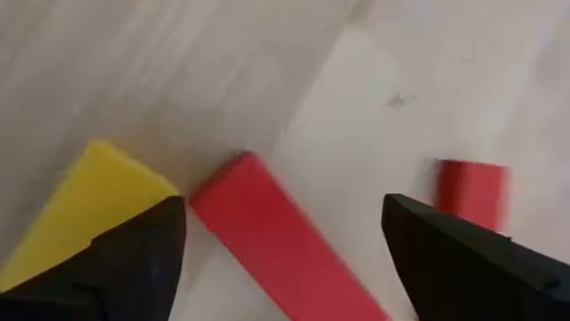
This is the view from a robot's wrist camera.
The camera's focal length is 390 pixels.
If you traced a finger across the picture starting from its right side, would it hit the yellow block @ column 113, row 188 after the red block @ column 257, row 220?
yes

If the image were flipped so that up becomes down, which side of the yellow block @ column 113, row 188 would the red block @ column 257, row 220 be on, left or right?
right

